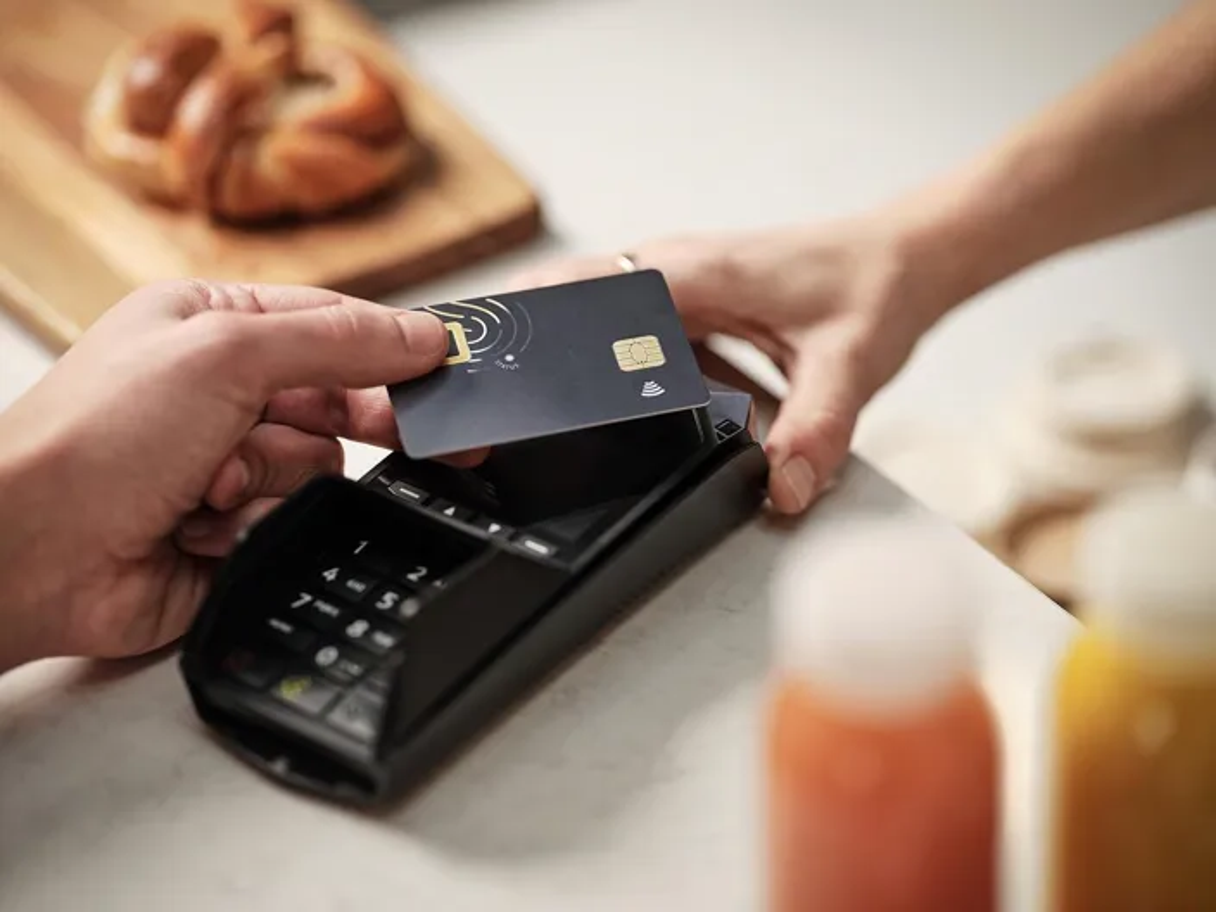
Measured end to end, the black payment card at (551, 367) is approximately 8 centimeters.
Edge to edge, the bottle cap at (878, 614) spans 4 centimeters.
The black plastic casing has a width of 7 centimeters.
